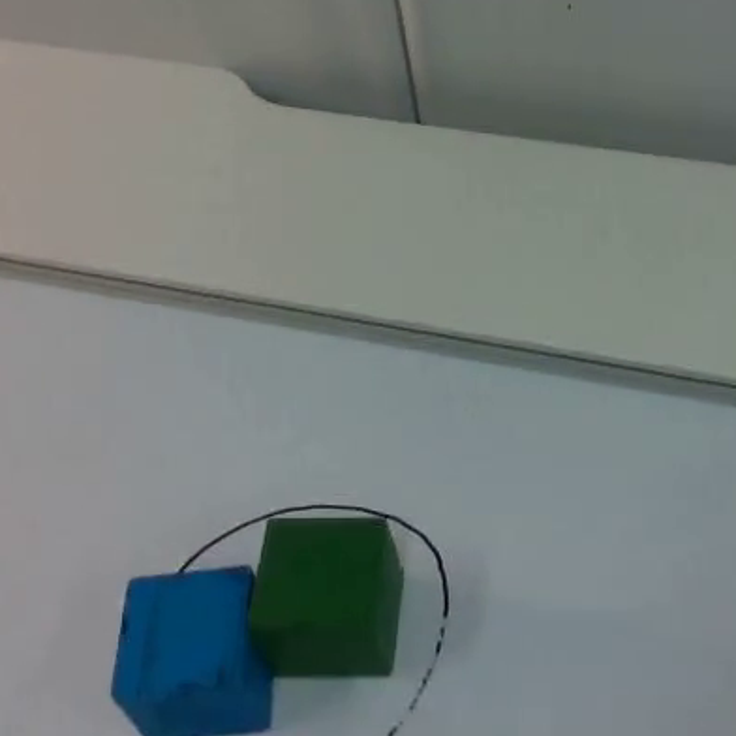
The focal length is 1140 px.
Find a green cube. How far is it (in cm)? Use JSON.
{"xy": [323, 613], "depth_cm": 43.9}
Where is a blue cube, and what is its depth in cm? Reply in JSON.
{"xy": [190, 674], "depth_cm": 42.6}
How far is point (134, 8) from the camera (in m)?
0.767
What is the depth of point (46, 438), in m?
0.573
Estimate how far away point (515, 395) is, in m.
0.568
